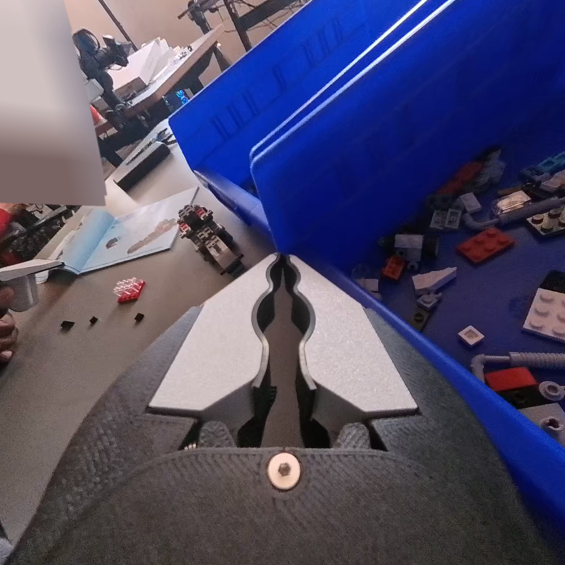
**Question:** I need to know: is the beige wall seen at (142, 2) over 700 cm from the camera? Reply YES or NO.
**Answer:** NO.

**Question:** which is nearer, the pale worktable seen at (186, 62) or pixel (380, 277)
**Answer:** pixel (380, 277)

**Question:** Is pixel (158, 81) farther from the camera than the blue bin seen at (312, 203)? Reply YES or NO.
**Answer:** YES.

